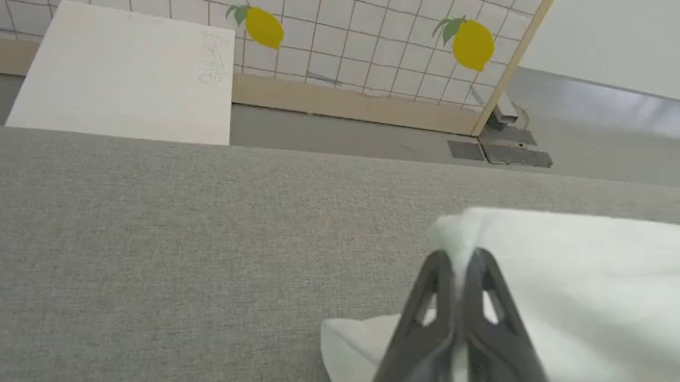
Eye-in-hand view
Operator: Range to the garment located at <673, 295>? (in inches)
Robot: Close to 6.1 inches.
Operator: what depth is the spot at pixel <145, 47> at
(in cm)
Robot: Somewhere near 72.0 centimeters.
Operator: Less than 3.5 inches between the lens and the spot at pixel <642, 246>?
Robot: No.
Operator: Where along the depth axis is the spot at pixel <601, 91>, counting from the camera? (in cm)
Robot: Somewhere near 128.6 centimeters.
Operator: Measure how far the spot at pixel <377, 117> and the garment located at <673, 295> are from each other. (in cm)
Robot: approx 80.2 centimeters
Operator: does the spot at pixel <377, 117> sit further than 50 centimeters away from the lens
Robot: Yes.
